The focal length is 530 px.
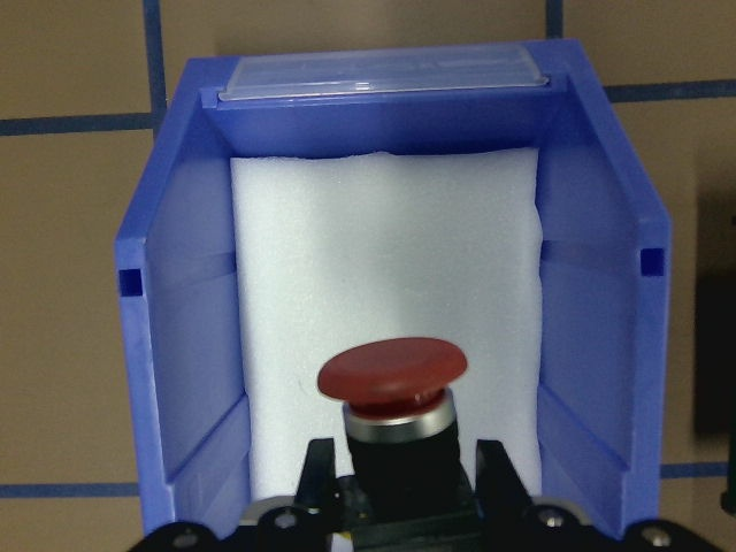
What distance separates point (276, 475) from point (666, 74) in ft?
1.09

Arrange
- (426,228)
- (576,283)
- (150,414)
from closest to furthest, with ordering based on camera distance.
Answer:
(150,414), (576,283), (426,228)

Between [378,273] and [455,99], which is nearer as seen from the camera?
[455,99]

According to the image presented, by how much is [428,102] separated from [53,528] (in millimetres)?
362

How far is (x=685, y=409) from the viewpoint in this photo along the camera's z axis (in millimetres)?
338

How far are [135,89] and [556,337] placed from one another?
0.934 ft

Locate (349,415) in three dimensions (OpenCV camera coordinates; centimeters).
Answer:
(-0.6, 3.6, 14.1)

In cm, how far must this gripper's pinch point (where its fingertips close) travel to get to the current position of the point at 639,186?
13.4

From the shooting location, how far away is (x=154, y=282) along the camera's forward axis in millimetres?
206

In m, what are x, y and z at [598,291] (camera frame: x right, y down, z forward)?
(0.096, 0.006, 0.226)

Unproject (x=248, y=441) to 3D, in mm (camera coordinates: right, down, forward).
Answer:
(-71, 95, 311)

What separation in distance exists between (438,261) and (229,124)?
0.438ft

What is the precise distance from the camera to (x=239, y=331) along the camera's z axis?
30.8 centimetres

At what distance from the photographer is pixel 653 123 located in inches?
12.65

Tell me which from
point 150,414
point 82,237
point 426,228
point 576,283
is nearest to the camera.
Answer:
point 150,414

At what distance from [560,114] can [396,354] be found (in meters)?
0.17

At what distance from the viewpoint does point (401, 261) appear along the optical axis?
301mm

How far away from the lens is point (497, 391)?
1.010ft

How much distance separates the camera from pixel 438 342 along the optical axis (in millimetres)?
153

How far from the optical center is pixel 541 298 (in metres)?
0.30

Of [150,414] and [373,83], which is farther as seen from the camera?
[373,83]

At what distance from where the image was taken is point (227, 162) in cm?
29.4

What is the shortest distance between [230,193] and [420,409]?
20.4 centimetres

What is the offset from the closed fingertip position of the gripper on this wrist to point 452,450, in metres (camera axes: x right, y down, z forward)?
(0.009, -0.013, -0.022)

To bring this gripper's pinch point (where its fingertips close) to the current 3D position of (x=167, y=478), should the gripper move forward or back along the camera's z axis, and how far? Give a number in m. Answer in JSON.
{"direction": "forward", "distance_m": 0.048}

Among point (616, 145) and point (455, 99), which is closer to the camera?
point (616, 145)

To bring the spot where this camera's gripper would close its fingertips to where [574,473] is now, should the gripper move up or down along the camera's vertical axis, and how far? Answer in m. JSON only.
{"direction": "down", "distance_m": 0.036}
